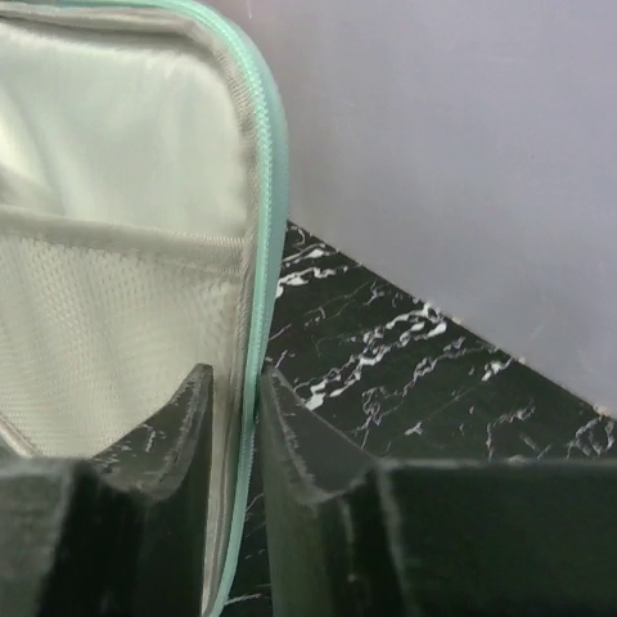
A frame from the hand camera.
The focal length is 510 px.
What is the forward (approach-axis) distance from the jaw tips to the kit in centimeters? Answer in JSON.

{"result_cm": 7.6}

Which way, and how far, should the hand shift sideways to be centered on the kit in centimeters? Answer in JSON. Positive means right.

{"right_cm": -4.4}

